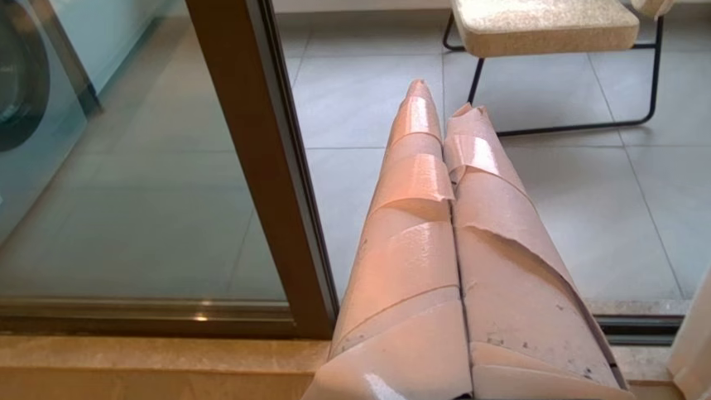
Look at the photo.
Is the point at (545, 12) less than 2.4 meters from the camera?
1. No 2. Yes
2
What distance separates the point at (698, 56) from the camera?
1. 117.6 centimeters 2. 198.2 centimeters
2
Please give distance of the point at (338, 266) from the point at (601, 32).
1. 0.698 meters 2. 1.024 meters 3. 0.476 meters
2
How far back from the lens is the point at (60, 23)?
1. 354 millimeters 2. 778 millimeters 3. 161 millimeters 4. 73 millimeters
2
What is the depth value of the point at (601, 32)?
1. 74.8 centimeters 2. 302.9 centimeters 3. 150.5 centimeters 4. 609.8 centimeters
3
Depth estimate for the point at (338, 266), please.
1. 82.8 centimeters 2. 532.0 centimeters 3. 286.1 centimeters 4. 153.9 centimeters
4
